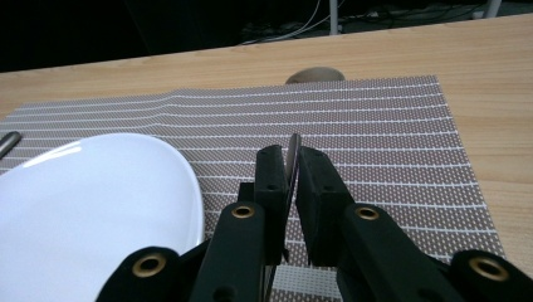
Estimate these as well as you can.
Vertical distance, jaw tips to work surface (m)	0.046
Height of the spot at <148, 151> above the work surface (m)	0.017
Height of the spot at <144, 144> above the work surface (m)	0.018
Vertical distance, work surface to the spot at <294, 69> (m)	0.000
